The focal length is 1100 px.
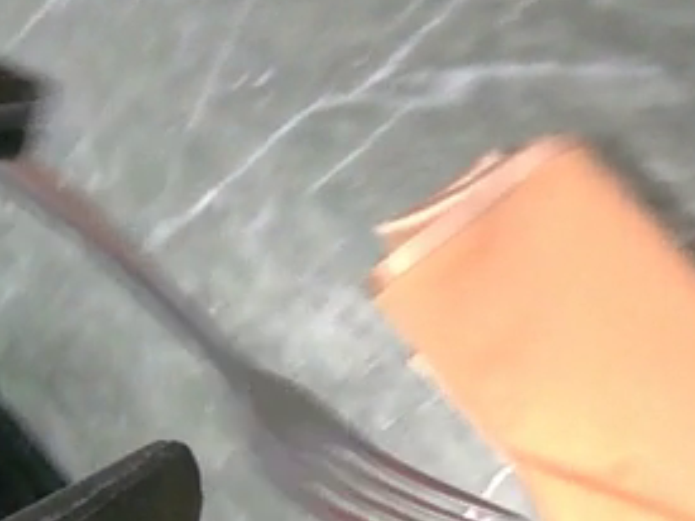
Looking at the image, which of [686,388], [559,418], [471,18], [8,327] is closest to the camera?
[686,388]

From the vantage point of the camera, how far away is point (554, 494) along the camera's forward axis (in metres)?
0.385

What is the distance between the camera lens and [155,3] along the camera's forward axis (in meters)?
0.529

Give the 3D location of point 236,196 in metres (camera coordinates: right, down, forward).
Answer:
(-0.046, -0.028, 0.497)

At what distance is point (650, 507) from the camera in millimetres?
360

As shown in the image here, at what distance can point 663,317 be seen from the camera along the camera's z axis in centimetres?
36.2

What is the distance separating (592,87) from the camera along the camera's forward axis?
16.06 inches

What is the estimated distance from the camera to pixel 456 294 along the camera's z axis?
398 millimetres

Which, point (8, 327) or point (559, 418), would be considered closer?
point (559, 418)

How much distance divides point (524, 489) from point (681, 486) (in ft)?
0.248

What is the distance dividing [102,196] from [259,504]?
166 millimetres

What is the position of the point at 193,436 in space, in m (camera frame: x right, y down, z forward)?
(-0.067, 0.079, 0.502)

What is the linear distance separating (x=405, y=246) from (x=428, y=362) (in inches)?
1.75

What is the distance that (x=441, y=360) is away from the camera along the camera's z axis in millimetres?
404

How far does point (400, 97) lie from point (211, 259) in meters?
0.116

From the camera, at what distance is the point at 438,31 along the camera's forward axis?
0.446 m

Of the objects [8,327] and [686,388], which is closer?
[686,388]

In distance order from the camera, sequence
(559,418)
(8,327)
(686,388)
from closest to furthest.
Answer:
(686,388) < (559,418) < (8,327)

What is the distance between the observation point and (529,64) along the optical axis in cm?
42.3

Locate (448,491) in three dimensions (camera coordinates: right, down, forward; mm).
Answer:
(41, 92, 430)

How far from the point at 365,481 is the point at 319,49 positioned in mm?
182

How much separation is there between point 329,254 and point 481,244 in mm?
92
